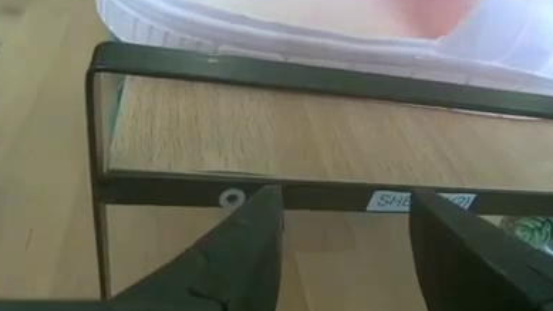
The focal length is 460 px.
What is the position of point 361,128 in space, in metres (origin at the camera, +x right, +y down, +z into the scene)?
(0.029, -0.009, 0.154)

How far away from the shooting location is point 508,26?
169 millimetres

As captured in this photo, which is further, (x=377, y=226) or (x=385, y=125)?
(x=377, y=226)

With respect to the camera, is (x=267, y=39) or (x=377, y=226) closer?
(x=267, y=39)

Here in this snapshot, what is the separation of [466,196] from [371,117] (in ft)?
0.135

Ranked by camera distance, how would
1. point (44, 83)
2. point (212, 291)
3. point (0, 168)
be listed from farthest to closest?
point (44, 83)
point (0, 168)
point (212, 291)

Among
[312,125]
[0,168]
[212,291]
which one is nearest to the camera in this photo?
[212,291]

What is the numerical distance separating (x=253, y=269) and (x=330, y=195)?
0.065m

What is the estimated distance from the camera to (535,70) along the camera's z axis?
177 millimetres

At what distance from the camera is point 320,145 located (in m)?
0.143

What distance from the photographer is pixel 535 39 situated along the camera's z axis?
17.2 cm

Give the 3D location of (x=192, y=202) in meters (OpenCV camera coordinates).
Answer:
(-0.023, 0.013, 0.128)

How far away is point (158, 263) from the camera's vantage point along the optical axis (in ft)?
0.938

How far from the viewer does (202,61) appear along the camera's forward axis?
11.1 centimetres

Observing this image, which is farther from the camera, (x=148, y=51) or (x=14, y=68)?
(x=14, y=68)

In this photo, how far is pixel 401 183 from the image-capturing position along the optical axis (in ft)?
0.459

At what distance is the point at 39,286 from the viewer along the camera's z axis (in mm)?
256

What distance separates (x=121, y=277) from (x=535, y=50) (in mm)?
242

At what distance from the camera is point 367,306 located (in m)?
0.294

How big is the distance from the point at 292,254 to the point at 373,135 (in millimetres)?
180

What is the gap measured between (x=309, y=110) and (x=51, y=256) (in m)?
0.199

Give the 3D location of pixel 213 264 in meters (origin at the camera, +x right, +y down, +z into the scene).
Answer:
(-0.009, 0.017, 0.071)

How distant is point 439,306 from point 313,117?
0.260 ft
